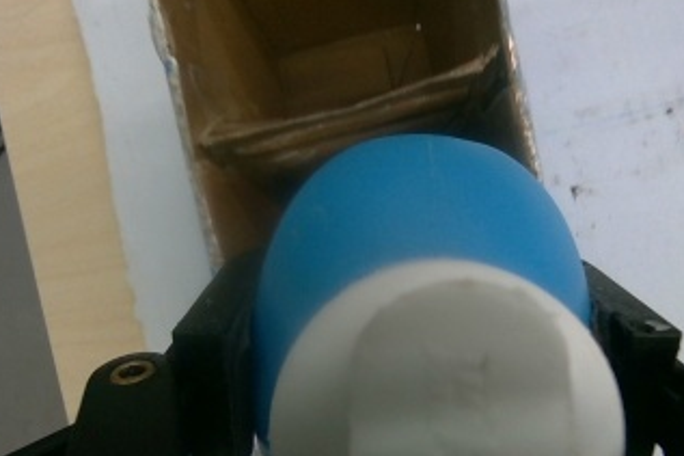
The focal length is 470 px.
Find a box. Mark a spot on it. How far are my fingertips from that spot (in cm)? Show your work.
Where the fingertips would meet: at (396, 280), depth ≈ 11.4 cm
Box: at (309, 70), depth ≈ 30.8 cm
Forward = object depth − fingertip depth = 30.8 − 11.4 = 19.4 cm
Right of the fingertips ≈ -4.1 cm
Down from the fingertips ≈ -12.5 cm
Straight-line distance = √(forward² + right² + down²) = √(19.4² + (-4.1)² + (-12.5)²) = 23.4 cm
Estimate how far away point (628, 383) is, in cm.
7.6
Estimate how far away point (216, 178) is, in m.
0.16
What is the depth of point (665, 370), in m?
0.07
